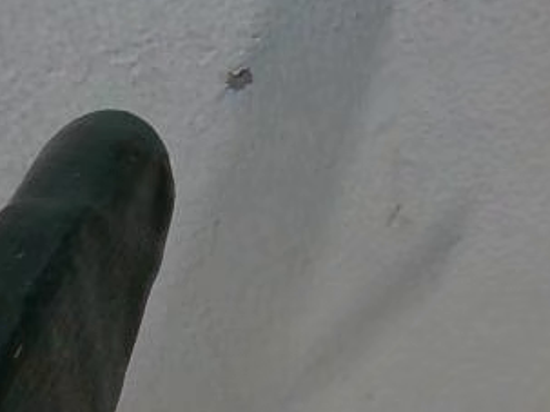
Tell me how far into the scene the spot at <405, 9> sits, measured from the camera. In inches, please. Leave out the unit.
8.3
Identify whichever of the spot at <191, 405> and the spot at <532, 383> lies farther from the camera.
spot at <532, 383>
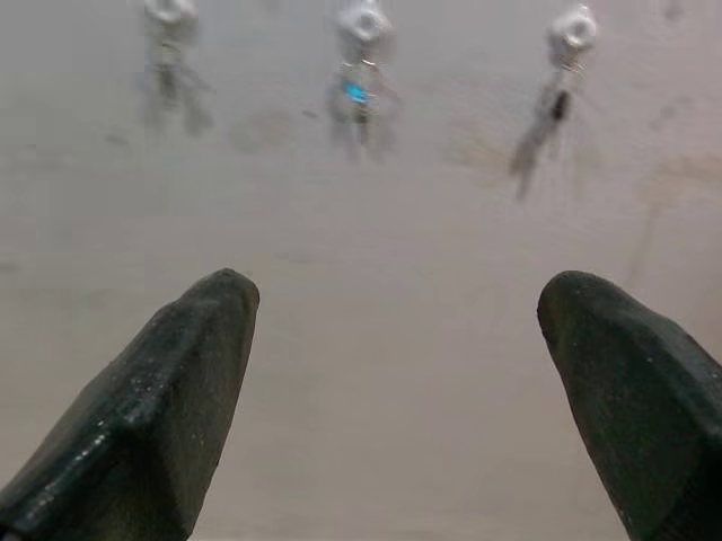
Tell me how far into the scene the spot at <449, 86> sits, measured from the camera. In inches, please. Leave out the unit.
21.4
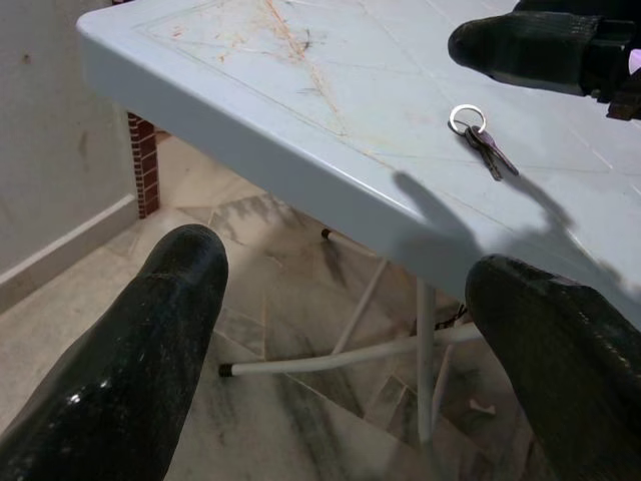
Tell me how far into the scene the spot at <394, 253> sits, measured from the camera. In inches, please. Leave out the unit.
9.6
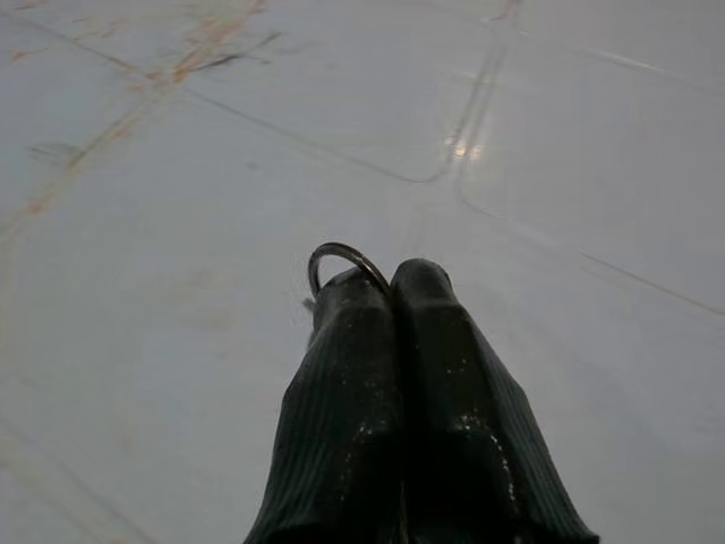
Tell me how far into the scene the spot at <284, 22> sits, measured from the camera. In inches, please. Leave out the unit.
7.9
